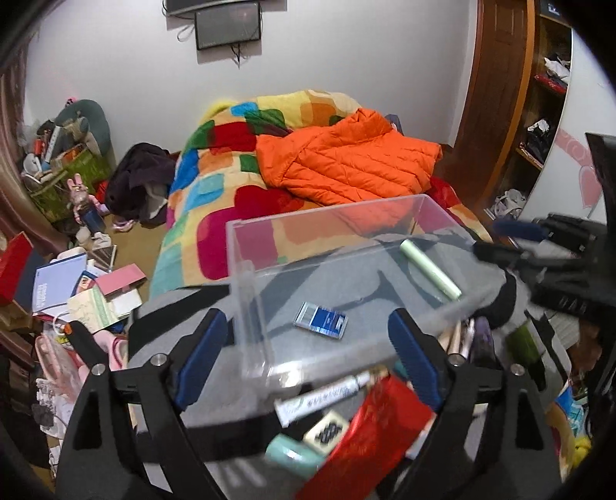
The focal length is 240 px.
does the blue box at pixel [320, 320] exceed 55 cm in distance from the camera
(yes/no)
no
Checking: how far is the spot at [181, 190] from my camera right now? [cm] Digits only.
63.7
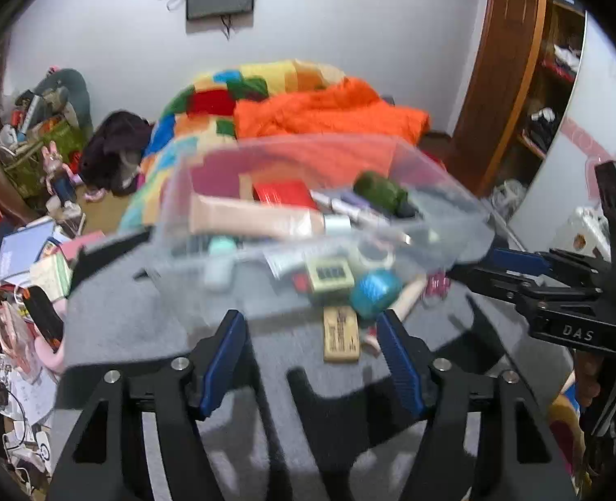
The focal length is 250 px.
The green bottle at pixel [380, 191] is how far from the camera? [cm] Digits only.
25.3
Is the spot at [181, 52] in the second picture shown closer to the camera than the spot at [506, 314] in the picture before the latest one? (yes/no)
no
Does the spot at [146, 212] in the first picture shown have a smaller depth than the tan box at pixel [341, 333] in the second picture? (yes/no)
no
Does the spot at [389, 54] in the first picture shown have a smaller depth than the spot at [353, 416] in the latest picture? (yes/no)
no
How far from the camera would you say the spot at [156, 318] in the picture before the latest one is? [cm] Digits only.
22.7
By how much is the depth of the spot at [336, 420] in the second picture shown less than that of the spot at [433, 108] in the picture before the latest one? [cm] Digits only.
158.2
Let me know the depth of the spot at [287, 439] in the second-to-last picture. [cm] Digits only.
14.4
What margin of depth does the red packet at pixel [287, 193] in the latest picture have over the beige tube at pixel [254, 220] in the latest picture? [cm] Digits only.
3.6
